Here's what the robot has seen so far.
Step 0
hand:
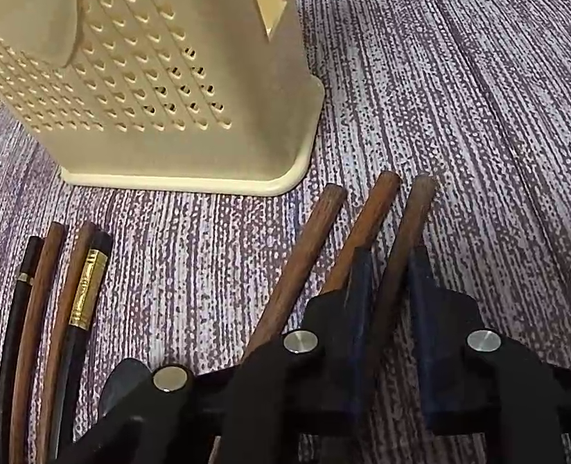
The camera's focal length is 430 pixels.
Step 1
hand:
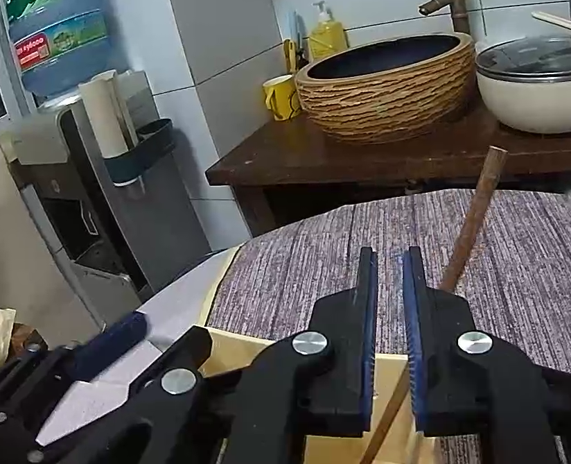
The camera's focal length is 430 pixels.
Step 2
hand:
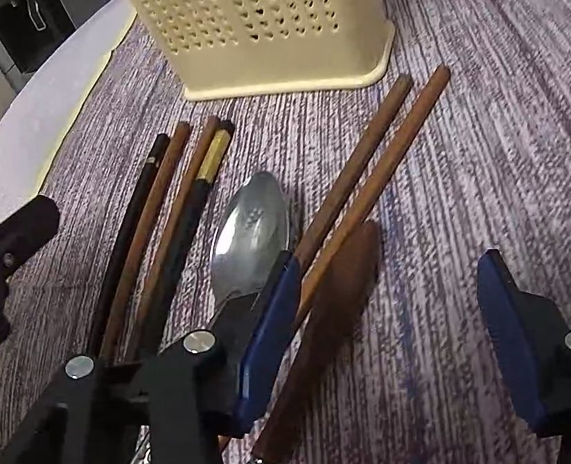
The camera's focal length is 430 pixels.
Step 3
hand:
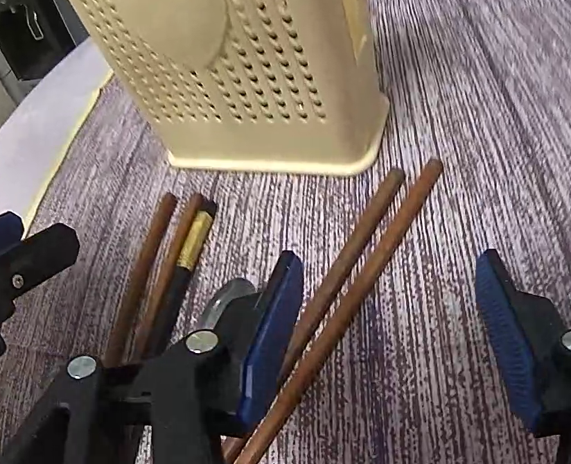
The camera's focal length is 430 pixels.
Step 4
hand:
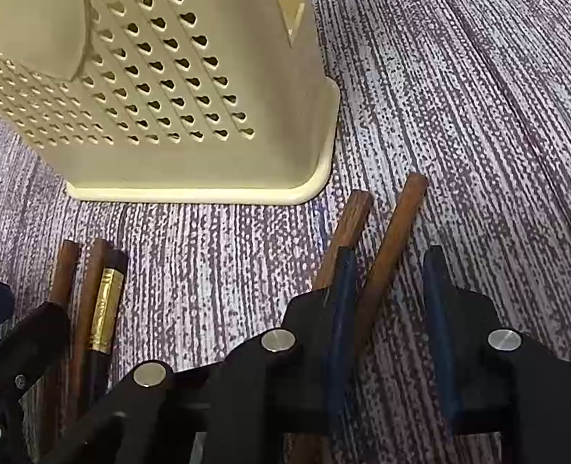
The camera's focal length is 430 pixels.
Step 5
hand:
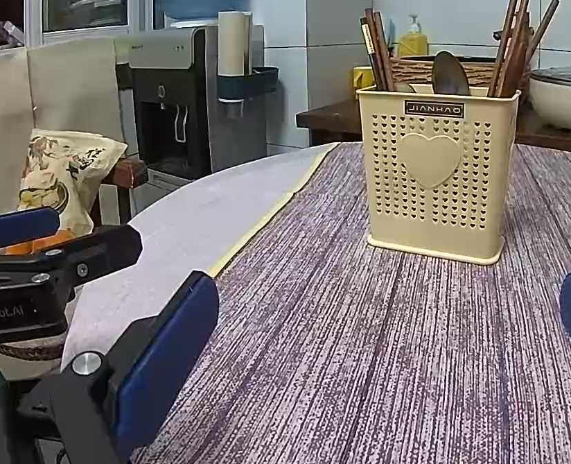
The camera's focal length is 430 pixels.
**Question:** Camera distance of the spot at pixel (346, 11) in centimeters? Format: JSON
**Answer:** {"result_cm": 121.2}

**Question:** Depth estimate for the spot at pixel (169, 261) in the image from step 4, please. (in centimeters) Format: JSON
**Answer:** {"result_cm": 15.8}

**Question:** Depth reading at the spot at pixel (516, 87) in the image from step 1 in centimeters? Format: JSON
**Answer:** {"result_cm": 56.1}

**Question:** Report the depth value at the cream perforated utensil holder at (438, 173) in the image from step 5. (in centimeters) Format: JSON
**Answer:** {"result_cm": 35.3}

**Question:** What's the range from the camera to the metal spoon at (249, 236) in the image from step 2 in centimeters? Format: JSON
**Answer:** {"result_cm": 16.0}

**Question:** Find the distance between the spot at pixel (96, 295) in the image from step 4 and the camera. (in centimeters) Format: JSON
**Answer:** {"result_cm": 15.9}

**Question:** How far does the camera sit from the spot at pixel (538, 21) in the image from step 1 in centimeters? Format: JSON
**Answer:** {"result_cm": 80.6}

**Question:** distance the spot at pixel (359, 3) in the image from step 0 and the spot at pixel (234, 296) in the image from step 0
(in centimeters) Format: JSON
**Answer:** {"result_cm": 16.8}

